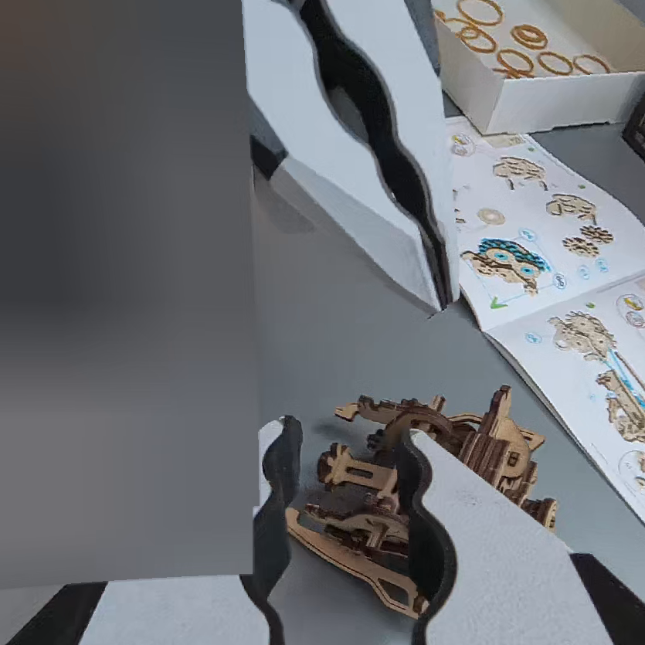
Q: how far is the point at (485, 346) from the point at (526, 98) in real life
Answer in a sentence.
A: It's about 7.4 inches.
Q: distance from the point at (356, 245) to the point at (580, 618)? Tell me briefly.
A: Estimated: 5.4 inches.
Q: For this image, is the camera closer to the point at (526, 98) or not, when compared with the point at (580, 618)? Answer yes or no.
A: No
Q: The point at (485, 346) — depth? Tell me briefly.
A: Roughly 11.6 inches.
